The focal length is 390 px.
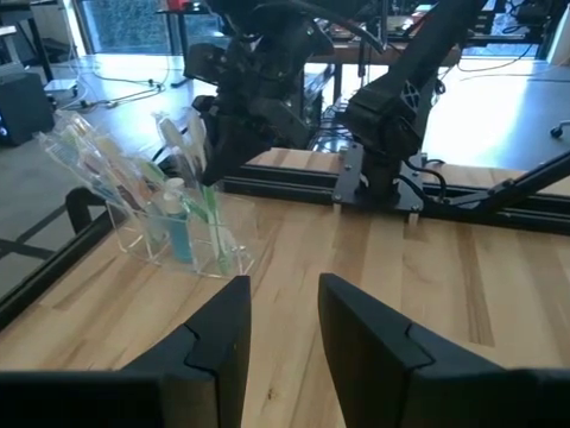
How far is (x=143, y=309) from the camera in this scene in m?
0.416

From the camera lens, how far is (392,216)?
56.3cm

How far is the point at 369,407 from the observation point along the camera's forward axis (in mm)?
74

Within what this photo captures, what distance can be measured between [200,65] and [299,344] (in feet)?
0.942

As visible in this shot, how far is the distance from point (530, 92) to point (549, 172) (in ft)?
12.501

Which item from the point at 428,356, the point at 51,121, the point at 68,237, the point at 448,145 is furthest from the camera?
the point at 51,121

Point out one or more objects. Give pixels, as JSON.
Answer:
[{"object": "clear tumbler", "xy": [182, 226]}]

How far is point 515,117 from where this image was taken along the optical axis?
3.149 meters

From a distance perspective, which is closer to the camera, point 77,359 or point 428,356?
point 428,356

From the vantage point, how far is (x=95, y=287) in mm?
445

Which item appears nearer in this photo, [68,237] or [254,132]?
[254,132]

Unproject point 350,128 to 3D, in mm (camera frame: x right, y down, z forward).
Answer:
(89, -115, 533)

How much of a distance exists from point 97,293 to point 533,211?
57.6 centimetres

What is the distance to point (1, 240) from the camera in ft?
6.258

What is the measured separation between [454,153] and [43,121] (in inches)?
127.44

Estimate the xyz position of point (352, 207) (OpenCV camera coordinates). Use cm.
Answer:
(9.5, -0.9, 56.1)

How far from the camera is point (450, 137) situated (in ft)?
9.399

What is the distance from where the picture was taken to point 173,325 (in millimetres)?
398
